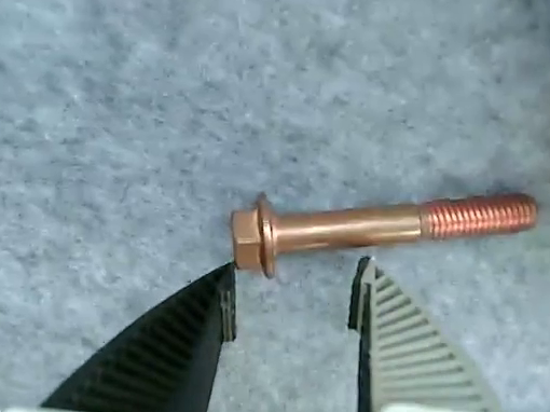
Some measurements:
<question>What's the depth to point 441,396? I need it in centimetres.</question>
<answer>About 8.3 cm from the camera.</answer>
<question>For the log: distance between point 42,176 and the copper bolt near 379,227? I need it in centimetres.</question>
<answer>About 8.0 cm apart.</answer>
<question>Measure the straight-line distance from point 102,92 to point 331,160. I need it in centimetres.</question>
<answer>approx 5.4 cm</answer>
<question>Estimate depth: the copper bolt near 379,227. I need it in centimetres.</question>
<answer>11.4 cm or so.</answer>
